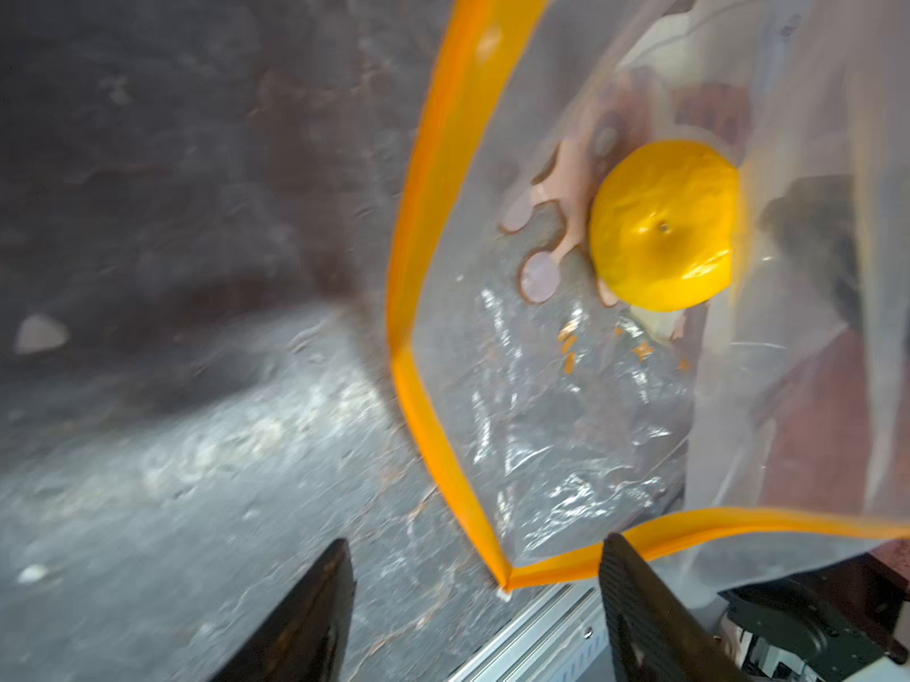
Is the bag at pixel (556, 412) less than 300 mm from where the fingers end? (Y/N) Y
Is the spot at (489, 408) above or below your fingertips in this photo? above
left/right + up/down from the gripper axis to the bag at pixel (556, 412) right by 48 mm, down by 55 mm
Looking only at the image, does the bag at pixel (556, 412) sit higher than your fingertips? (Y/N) Y
